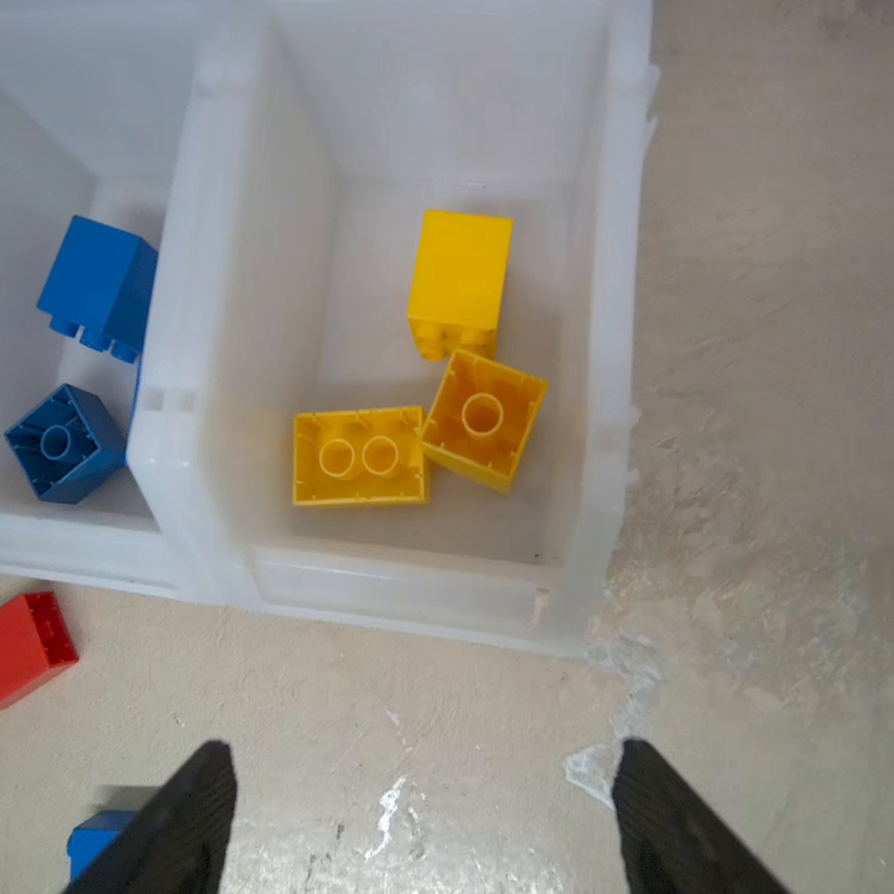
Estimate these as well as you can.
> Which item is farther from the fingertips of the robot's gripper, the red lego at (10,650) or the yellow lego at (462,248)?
red lego
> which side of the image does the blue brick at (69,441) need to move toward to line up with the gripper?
right
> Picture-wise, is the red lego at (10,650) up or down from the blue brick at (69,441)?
down
